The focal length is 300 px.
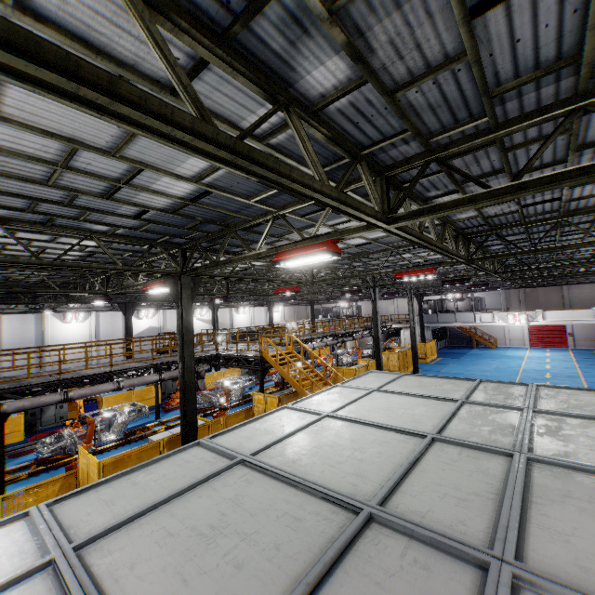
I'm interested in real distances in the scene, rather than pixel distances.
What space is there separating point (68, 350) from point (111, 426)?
70.0 feet

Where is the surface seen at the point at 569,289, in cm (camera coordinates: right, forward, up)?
(3456, 3781, 100)

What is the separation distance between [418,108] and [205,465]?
18.6ft

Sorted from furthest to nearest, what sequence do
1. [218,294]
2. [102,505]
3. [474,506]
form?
[218,294] > [102,505] > [474,506]

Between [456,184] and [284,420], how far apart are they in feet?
20.4

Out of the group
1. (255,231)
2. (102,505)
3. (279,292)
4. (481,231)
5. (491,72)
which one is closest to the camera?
(102,505)

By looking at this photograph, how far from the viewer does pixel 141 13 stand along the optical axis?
7.68 ft

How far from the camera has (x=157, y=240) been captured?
9.84 metres

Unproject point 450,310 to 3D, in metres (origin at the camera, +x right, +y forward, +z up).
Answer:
(22.15, 43.09, -1.95)

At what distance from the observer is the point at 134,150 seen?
15.5ft

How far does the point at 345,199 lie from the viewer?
179 inches

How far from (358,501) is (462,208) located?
14.8ft

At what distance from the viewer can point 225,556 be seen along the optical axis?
2453 mm

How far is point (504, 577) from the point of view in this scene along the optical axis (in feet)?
6.75

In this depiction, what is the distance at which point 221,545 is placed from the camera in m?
2.57

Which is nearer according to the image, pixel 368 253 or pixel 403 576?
pixel 403 576

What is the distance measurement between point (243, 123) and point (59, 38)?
6.73 ft

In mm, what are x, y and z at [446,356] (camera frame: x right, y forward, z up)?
(18589, 37062, -7355)

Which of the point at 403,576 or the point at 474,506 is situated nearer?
the point at 403,576

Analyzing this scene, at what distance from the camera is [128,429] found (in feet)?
59.2

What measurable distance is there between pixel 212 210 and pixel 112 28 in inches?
190

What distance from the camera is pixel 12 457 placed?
584 inches

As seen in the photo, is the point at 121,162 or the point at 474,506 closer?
the point at 474,506
